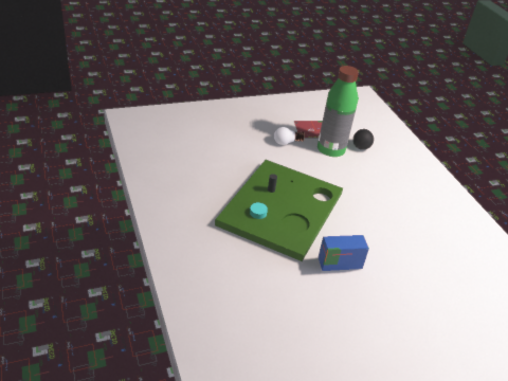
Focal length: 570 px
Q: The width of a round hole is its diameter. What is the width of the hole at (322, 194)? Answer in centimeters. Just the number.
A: 3.1
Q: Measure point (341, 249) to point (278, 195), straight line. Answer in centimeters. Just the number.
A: 15.4
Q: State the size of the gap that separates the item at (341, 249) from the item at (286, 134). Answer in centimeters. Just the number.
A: 25.2
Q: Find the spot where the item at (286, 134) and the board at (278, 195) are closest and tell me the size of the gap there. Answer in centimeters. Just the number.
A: 5.7
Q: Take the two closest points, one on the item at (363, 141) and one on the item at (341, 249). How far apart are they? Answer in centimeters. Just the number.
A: 24.7
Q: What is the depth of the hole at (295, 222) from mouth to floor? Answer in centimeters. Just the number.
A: 0.4
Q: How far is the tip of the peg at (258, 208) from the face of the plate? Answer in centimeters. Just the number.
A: 0.9
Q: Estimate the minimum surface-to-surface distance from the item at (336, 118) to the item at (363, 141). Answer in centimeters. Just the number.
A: 1.1
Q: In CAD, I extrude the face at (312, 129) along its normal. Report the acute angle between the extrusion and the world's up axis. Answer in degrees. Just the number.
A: 0
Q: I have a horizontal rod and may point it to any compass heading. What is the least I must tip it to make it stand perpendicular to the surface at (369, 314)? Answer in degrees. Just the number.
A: 90
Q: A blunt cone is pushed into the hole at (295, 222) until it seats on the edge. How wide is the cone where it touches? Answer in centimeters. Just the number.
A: 4.0
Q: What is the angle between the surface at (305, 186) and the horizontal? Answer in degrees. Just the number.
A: 0
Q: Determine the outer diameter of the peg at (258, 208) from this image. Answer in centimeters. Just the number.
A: 2.4
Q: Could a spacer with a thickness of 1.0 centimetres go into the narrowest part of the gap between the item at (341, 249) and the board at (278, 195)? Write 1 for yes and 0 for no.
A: 1
